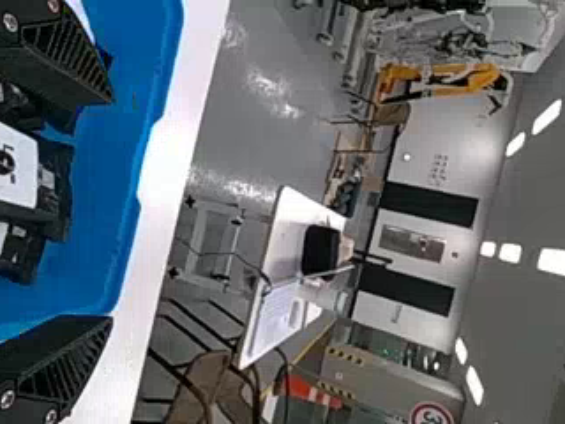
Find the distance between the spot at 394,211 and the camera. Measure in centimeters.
862.2 centimeters.

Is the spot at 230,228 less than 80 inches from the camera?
No.

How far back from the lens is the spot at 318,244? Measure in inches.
60.7 inches.

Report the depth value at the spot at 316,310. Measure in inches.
82.1 inches.

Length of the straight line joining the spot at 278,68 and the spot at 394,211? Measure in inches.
254.1 inches.

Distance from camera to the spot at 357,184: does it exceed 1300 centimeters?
No.

